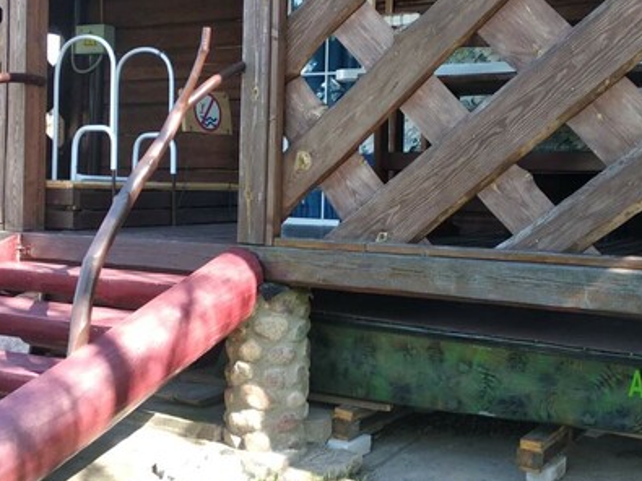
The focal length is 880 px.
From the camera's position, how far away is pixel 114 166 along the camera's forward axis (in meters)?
4.65

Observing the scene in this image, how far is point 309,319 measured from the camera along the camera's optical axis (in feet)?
13.5

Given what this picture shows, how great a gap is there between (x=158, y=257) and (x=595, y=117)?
6.74 ft

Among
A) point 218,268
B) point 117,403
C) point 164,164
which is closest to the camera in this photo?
point 117,403

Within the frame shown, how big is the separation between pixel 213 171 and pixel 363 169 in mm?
3106

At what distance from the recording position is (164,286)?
379 cm

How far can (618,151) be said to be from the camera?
3.17 m

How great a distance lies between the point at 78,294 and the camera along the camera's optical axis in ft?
10.5

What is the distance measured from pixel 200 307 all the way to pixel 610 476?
1.95m

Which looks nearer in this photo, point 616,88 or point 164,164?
point 616,88

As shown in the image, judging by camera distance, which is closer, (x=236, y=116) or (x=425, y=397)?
(x=425, y=397)

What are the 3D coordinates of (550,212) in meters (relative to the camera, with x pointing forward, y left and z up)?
(3.30, -0.85, 0.11)

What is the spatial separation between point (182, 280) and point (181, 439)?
84 cm

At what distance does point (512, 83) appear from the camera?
331 centimetres

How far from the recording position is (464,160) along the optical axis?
342 cm

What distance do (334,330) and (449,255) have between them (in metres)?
0.90

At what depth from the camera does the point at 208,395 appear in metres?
4.56

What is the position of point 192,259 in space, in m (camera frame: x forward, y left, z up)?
(4.02, 0.58, -0.08)

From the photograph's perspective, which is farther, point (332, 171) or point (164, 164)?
point (164, 164)

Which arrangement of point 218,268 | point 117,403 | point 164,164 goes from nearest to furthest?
point 117,403
point 218,268
point 164,164

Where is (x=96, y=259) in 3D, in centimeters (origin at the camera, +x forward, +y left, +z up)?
(320, 81, -7)

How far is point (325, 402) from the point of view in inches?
169

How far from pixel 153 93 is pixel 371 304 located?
3.45 m
